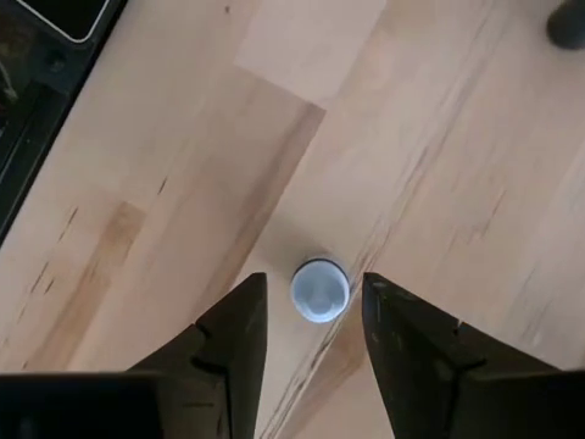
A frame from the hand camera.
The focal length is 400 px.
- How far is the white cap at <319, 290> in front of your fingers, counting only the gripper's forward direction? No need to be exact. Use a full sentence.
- The approach-axis offset between the TCP and the white cap at <319, 290> is 1 centimeter.
